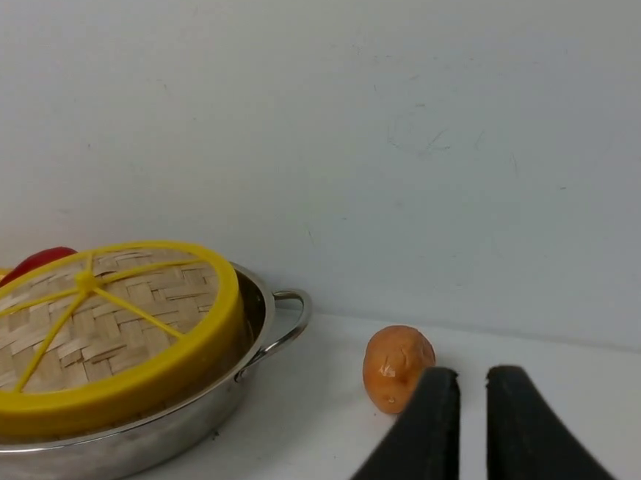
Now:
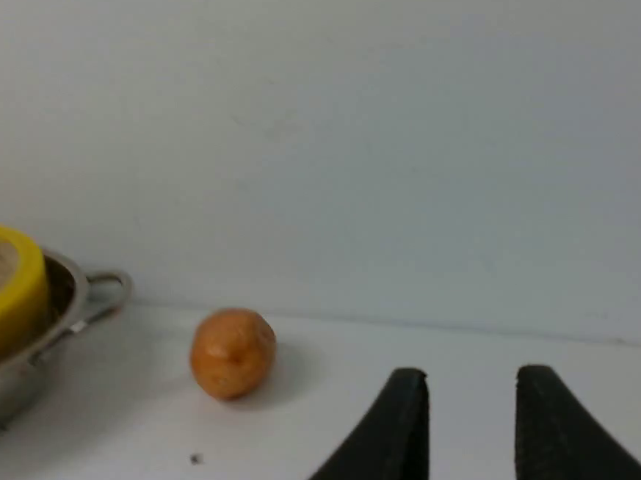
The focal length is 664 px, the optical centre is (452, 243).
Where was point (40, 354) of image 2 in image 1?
[241, 373]
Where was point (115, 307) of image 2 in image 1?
[299, 327]
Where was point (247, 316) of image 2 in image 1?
[411, 336]
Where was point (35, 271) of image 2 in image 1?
[232, 293]
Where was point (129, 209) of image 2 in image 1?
[306, 231]
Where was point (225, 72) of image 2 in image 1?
[388, 109]
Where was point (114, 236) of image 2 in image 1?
[294, 254]
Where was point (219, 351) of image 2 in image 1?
[388, 371]
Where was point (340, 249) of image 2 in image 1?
[493, 268]
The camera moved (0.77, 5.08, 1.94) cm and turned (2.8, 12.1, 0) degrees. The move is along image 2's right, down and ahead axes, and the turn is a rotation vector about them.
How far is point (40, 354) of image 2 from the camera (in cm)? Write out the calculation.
Match in image 1: (241, 373)
Lens distortion: small
Without the rotation = (241, 373) rotated by (-2.8, -12.1, 0) degrees = (69, 422)
Shift in y = 422 − 354 = 68 px
Pixels from centre = 422 − 243 = 179 px
Depth = (focal length × move down − pixels from centre × move ahead) ÷ shift = (664 × 5.08 − 179 × 1.94) ÷ 68 = (3373.12 − 347.26) ÷ 68 = 3025.86 ÷ 68 = 44.5 cm
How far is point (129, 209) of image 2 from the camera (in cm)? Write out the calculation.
Match in image 1: (306, 231)
Lens distortion: small
Without the rotation = (306, 231) rotated by (-2.8, -12.1, 0) degrees = (149, 264)
Shift in y = 264 − 209 = 55 px
Pixels from centre = 264 − 243 = 21 px
Depth = (focal length × move down − pixels from centre × move ahead) ÷ shift = (664 × 5.08 − 21 × 1.94) ÷ 55 = (3373.12 − 40.74) ÷ 55 = 3332.38 ÷ 55 = 60.6 cm
